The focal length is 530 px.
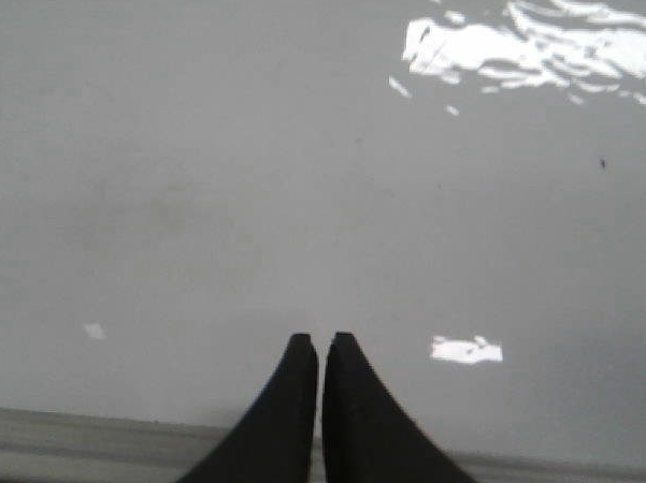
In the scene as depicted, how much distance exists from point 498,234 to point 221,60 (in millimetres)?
109

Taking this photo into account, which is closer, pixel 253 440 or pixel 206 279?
pixel 253 440

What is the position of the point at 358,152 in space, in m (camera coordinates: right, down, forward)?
(0.012, -0.029, 0.175)

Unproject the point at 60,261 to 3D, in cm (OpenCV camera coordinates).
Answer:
(-8.6, 0.6, 17.5)

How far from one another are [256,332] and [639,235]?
0.412 ft

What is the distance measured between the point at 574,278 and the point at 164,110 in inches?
5.69

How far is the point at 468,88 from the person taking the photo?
176 millimetres

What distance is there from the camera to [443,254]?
0.171m

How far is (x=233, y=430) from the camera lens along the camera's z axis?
0.254 feet

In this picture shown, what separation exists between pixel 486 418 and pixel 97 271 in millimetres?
132

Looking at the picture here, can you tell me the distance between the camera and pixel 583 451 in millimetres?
165

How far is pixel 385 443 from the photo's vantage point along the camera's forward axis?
7.4cm

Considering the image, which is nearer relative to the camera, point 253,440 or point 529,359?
point 253,440

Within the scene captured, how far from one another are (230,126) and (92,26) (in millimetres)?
60

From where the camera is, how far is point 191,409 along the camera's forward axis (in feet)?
0.555

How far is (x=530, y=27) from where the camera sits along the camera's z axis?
0.582 ft

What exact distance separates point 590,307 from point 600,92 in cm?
7.0

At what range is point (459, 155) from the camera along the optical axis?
0.174 m

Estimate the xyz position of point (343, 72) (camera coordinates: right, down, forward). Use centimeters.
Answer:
(0.7, -5.7, 17.7)

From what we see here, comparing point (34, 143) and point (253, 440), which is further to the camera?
point (34, 143)

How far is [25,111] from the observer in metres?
0.179
